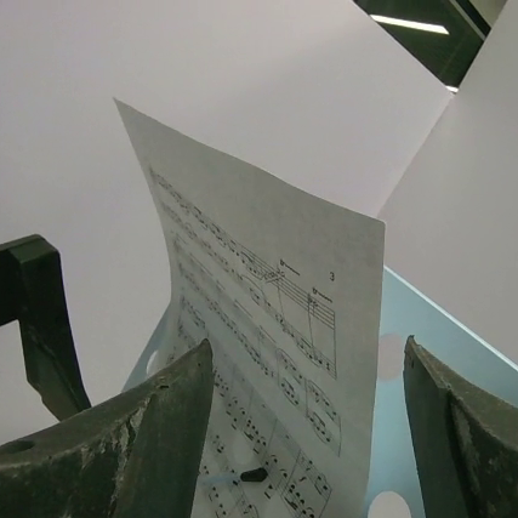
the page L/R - left
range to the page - 7 inches
